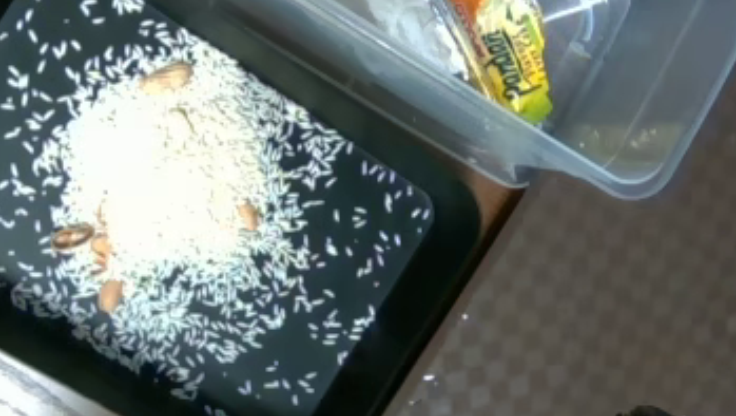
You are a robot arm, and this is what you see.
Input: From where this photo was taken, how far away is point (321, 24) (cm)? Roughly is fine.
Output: 30cm
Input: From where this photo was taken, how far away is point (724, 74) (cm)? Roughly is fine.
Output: 32cm
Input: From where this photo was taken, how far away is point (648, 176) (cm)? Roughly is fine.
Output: 31cm
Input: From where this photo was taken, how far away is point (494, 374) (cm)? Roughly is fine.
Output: 41cm
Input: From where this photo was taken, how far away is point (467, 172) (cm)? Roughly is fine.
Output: 40cm
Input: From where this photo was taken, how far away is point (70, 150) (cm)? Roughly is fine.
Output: 33cm
